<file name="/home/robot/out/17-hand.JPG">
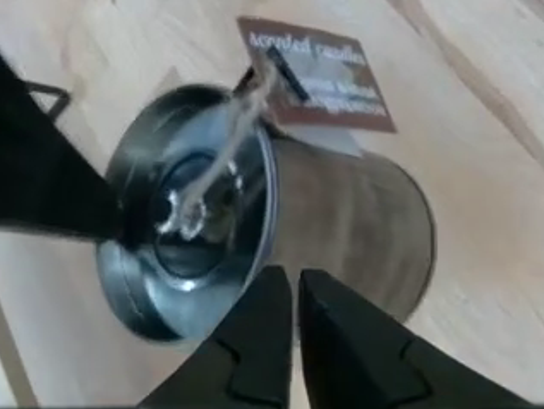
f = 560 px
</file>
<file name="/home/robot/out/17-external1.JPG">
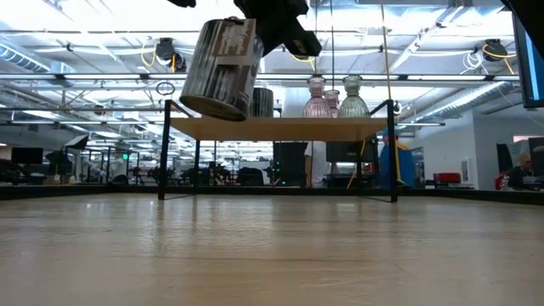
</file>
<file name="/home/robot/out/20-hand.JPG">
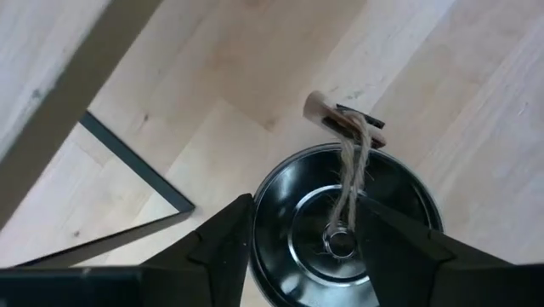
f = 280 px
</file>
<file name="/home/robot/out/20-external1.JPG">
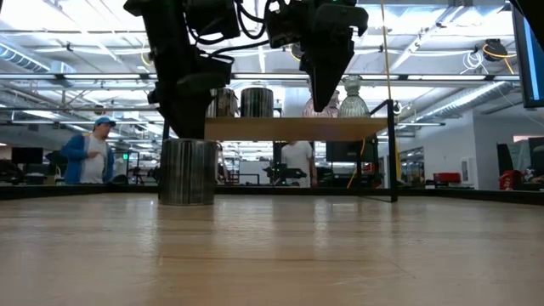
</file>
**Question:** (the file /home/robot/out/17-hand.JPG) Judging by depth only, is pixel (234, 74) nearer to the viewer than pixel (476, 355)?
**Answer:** No.

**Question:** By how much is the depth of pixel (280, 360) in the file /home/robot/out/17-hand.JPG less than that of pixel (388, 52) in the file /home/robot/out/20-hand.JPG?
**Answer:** 9.0 centimetres.

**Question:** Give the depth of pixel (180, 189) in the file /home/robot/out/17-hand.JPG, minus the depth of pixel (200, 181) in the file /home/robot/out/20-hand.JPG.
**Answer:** -3.0 centimetres.

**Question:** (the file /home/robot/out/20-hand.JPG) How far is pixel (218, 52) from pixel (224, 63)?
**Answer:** Around 0.8 centimetres.

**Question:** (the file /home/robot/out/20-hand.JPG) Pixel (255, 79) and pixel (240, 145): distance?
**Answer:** Around 4.4 centimetres.

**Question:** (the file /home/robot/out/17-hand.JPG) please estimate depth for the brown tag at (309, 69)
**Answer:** Around 15.5 centimetres.

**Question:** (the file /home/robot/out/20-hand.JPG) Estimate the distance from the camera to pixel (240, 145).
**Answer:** Around 18.2 centimetres.

